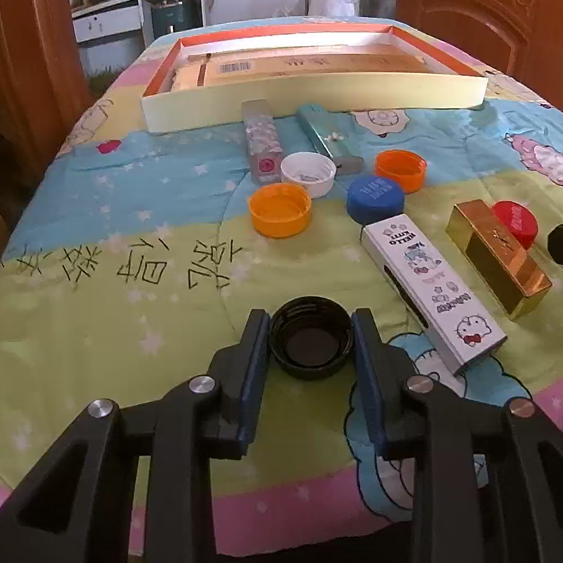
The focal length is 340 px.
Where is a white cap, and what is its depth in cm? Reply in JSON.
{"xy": [309, 173], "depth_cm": 18.6}
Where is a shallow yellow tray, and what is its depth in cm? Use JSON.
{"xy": [315, 100], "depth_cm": 25.1}
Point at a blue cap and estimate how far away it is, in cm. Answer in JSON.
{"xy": [374, 199], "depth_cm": 16.5}
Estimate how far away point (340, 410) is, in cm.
10.5
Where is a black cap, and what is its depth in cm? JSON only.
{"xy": [309, 336], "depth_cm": 11.4}
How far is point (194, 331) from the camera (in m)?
0.124
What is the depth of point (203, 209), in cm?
17.6
